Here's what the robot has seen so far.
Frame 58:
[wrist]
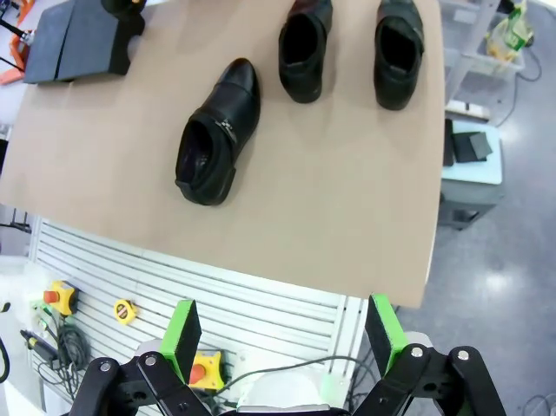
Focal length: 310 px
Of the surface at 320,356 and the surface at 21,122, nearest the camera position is the surface at 320,356.
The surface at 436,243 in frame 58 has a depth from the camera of 1239 mm.
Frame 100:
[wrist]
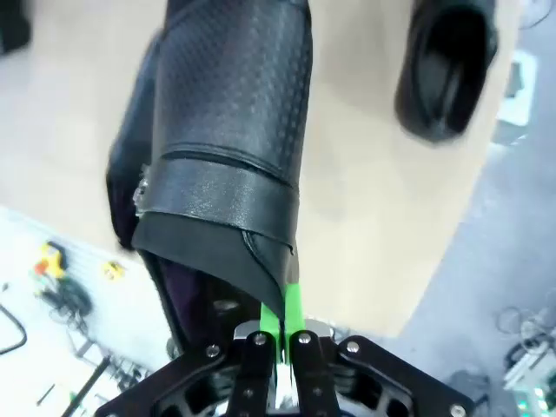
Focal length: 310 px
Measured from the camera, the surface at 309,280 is 425 mm away.
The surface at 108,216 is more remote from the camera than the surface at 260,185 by 354 mm.
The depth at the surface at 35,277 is 759 mm.
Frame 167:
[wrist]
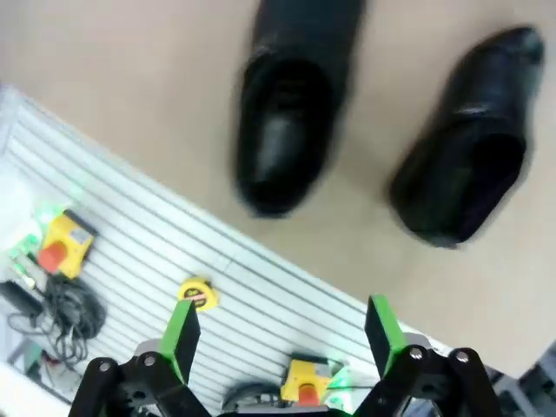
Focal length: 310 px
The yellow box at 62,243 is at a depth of 414 mm.
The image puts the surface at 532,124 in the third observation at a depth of 278 mm.
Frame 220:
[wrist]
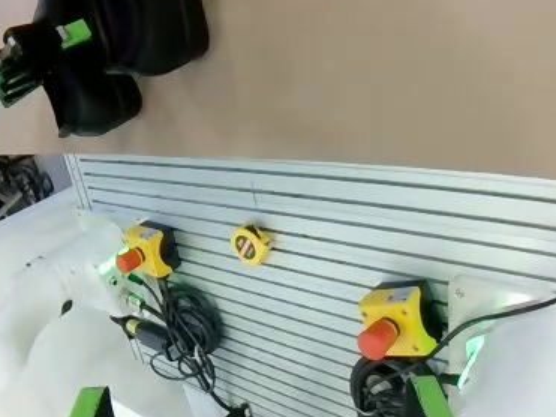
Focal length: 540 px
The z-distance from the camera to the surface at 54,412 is 1871 mm.
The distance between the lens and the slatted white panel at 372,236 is 672 mm.
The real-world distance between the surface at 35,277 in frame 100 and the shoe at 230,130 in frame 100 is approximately 1011 mm.
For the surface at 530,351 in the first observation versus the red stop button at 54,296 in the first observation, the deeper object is the surface at 530,351 in the first observation.
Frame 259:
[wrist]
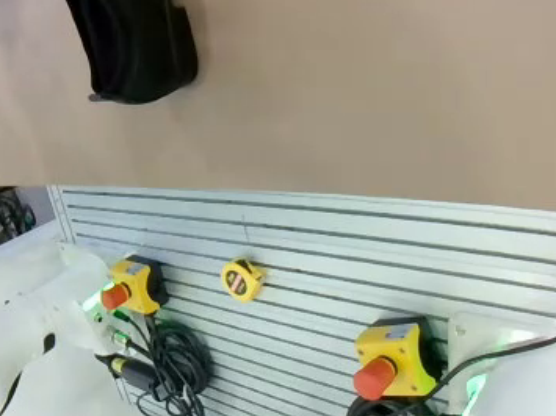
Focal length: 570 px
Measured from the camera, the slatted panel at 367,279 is 677 mm away.
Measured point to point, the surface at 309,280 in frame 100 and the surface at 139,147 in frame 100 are 276 mm apart.
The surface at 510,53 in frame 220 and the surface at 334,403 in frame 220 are 674 mm apart.
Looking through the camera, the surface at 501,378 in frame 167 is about 1612 mm away.
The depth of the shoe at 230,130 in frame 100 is 106 mm.
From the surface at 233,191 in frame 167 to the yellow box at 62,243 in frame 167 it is 320 mm.
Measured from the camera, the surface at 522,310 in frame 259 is 555 mm away.
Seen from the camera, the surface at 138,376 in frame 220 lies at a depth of 2208 mm.
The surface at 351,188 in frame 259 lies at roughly 472 mm from the camera.
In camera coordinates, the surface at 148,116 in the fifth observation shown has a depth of 594 mm.
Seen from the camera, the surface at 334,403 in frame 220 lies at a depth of 862 mm.
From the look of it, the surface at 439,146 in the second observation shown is 306 mm from the camera.
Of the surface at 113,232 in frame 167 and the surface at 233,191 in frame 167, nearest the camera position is the surface at 233,191 in frame 167.
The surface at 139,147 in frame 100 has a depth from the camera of 302 mm.
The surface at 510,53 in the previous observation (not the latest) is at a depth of 347 mm.
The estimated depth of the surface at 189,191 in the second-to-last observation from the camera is 868 mm.
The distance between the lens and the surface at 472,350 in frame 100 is 1512 mm.
